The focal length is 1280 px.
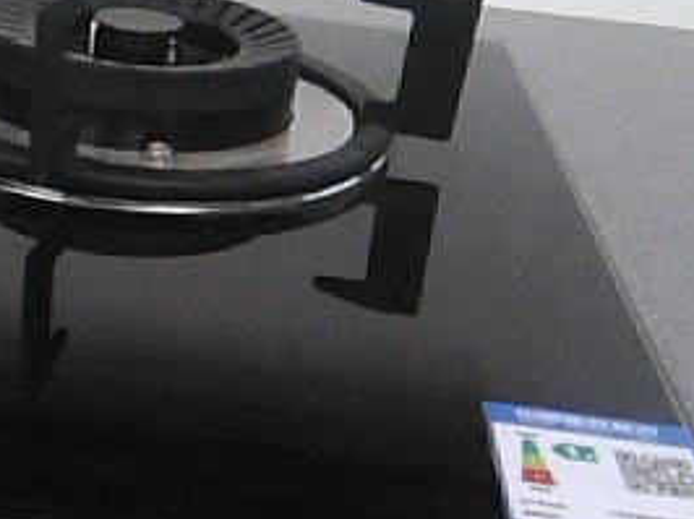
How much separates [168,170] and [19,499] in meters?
0.156

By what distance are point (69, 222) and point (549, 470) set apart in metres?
0.152

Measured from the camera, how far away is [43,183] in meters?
0.362

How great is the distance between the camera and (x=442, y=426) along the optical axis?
0.927 feet

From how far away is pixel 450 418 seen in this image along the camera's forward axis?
28.7 cm

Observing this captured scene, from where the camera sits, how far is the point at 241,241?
358 mm

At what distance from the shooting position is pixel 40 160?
0.361m

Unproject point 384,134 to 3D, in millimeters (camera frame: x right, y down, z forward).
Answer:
(12, -41, 433)

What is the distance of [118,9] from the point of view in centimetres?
44.3

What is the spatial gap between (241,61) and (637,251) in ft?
0.450

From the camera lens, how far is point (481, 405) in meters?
0.294

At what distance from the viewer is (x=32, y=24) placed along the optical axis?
16.54 inches

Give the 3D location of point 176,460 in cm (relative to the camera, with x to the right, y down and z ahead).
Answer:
(-3.4, 4.0, 25.3)

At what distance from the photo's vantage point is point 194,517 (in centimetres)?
23.6

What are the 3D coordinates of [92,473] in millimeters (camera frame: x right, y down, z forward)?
(-49, 41, 244)
